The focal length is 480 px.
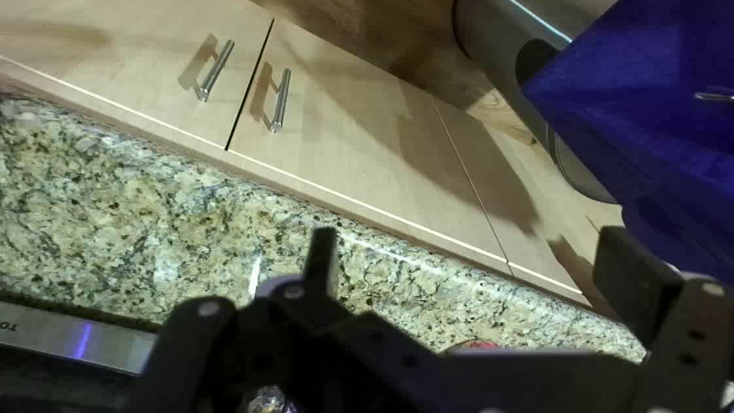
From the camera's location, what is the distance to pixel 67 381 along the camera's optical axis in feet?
1.432

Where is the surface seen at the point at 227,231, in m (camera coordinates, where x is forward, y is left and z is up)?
(0.464, 0.133, -0.024)

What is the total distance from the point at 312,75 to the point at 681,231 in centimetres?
64.0

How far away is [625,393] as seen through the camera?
0.084 meters

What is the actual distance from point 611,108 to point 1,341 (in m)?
0.613

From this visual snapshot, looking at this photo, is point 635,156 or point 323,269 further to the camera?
point 635,156

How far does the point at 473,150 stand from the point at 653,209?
52.7 cm

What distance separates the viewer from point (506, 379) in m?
0.089

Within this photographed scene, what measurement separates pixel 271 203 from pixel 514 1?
0.709 m

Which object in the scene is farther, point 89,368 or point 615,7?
point 615,7

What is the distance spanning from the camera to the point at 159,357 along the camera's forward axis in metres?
0.094

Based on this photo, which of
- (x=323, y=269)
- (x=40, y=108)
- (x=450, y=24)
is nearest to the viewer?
(x=323, y=269)

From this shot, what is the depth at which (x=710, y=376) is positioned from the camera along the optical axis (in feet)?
0.262

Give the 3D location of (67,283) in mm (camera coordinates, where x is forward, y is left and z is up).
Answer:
(485, 296, -76)

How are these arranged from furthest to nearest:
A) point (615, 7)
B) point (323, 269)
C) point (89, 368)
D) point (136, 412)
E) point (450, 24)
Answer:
1. point (450, 24)
2. point (615, 7)
3. point (89, 368)
4. point (323, 269)
5. point (136, 412)

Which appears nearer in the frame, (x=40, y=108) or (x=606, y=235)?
(x=606, y=235)

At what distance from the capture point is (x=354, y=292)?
1.709ft

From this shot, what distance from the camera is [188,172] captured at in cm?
42.8

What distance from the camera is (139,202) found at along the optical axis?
43.9 cm

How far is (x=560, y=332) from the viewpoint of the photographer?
58.7 centimetres

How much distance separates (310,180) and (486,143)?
0.657 meters

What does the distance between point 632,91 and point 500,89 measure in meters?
0.522

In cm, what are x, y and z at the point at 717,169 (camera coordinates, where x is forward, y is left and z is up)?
(36.3, -27.1, 2.8)
